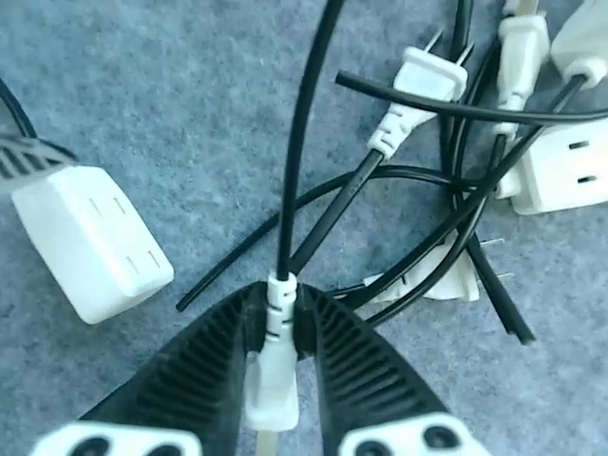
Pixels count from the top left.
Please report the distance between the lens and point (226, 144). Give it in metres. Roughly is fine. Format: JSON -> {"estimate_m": 0.17}
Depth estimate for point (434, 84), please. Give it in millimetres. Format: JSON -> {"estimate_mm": 152}
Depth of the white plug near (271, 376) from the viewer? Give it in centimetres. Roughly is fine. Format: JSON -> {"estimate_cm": 12}
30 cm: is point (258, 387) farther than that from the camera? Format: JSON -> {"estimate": false}
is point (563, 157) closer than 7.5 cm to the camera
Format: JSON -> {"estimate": false}
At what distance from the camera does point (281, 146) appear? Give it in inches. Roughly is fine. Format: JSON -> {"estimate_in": 7}
